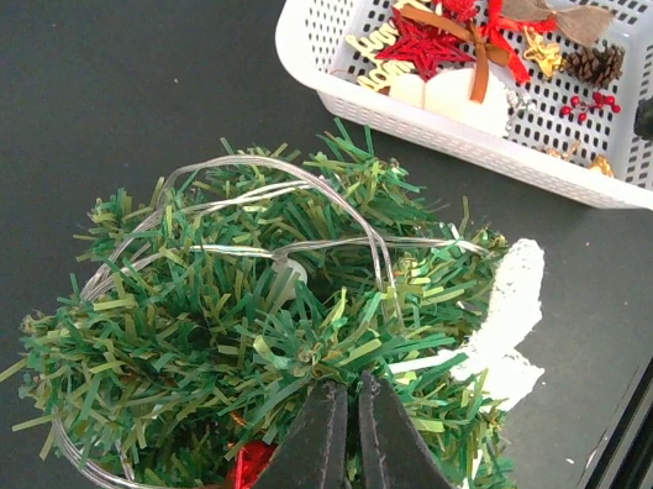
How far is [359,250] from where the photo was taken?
0.159 metres

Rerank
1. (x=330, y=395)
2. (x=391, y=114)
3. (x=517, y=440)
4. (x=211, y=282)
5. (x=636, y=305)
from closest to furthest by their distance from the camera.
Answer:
1. (x=330, y=395)
2. (x=211, y=282)
3. (x=391, y=114)
4. (x=517, y=440)
5. (x=636, y=305)

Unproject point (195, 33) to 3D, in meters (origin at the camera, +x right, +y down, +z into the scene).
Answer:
(-0.116, -0.187, 0.434)

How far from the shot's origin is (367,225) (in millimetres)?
138

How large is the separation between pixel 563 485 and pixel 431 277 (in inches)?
13.44

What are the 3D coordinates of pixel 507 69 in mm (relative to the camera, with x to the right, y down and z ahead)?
(171, -165, 444)

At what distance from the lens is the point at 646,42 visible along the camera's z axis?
0.452 m

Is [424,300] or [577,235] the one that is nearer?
[424,300]

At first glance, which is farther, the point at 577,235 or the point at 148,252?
the point at 577,235

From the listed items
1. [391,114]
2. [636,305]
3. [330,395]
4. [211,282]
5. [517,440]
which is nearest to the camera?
[330,395]

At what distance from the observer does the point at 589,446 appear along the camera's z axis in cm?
38.5

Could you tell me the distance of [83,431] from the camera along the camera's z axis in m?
0.134

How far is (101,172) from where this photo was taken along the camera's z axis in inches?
15.76

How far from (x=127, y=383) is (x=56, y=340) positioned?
2.1 centimetres

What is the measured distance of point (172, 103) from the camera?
1.370 ft

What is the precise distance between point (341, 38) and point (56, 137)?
0.829 feet

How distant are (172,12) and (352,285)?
0.387 metres

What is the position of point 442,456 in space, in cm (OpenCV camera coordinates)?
(3.5, 6.5, 14.7)

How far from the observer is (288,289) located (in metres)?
0.147

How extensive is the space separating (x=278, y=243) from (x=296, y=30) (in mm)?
220

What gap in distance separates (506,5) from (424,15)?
0.293 feet

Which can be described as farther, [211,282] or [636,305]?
[636,305]

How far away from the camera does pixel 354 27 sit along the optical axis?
0.441 meters
